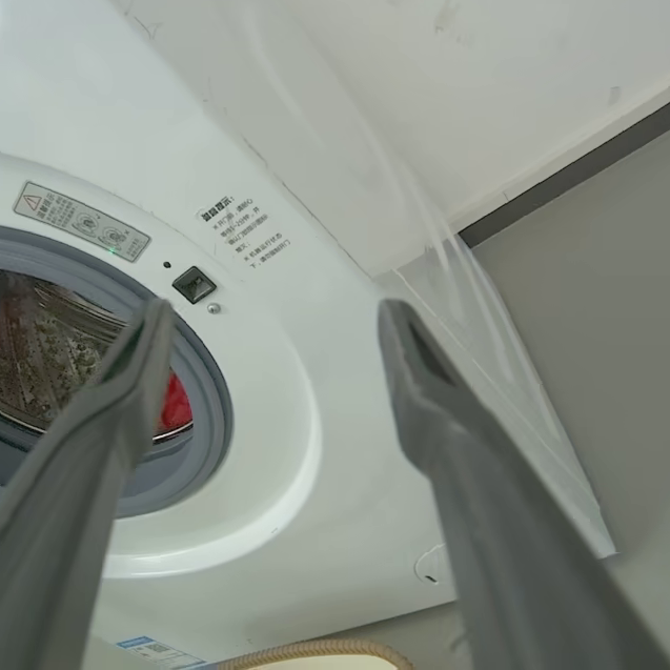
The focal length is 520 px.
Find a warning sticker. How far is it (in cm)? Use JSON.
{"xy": [53, 208], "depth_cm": 32.6}
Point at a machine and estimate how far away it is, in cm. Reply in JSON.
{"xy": [1, 153], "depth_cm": 28.8}
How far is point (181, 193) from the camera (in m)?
0.289
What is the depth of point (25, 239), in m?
0.341
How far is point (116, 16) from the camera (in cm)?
24.1
